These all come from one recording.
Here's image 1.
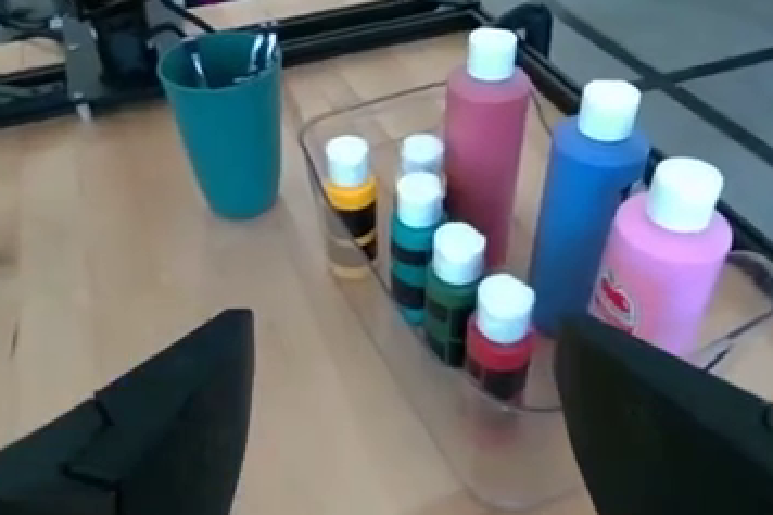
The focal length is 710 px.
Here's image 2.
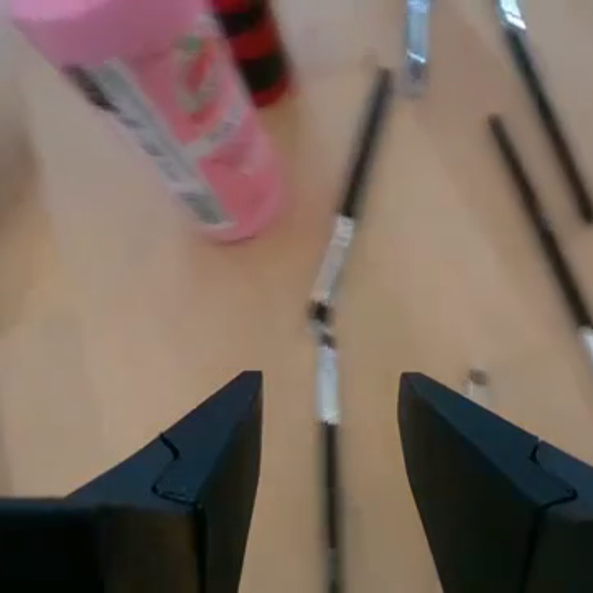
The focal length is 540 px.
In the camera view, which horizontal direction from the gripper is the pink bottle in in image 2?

Left.

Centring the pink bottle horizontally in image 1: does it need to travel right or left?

Left.

